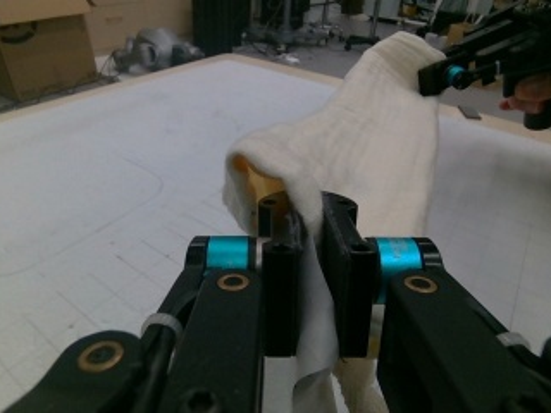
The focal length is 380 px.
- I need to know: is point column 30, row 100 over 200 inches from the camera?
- No.
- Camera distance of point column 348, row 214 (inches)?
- 4.1 inches.
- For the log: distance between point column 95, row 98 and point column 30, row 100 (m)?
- 2.072 metres.
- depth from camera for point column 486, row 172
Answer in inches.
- 14.2 inches.
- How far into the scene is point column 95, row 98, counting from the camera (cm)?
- 45.0 centimetres.
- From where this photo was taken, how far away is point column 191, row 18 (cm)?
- 309.2 centimetres.
